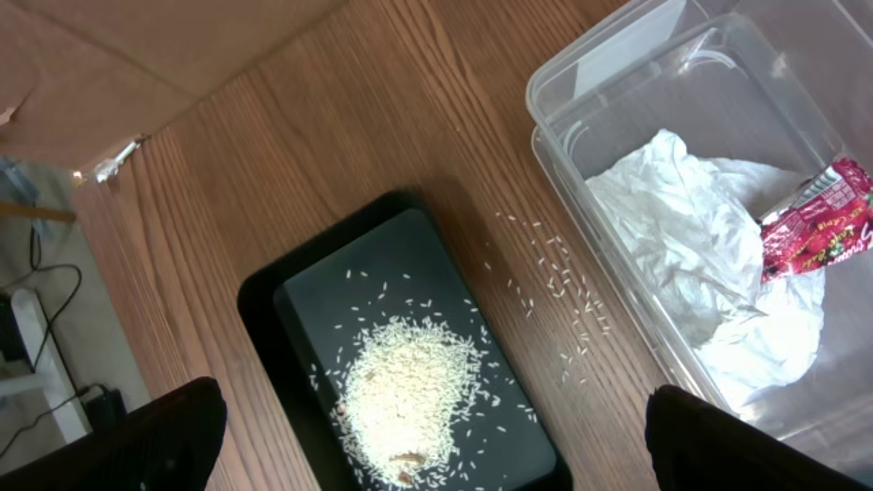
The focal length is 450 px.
Relative to the gripper, the black tray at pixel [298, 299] is on the left.
Counting only the direction the gripper points, the black tray is ahead of the jaw tips by 27.5 cm.
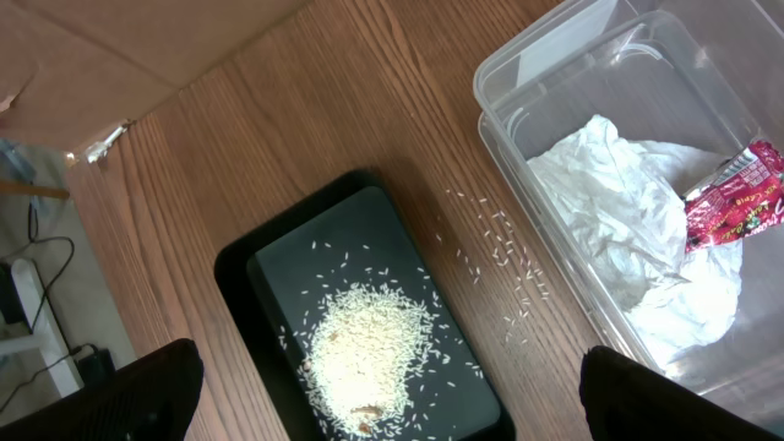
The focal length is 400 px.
Relative to the gripper, the black tray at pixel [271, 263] is on the left.
Counting only the direction the gripper points, the black tray is ahead of the jaw tips by 27.7 cm.
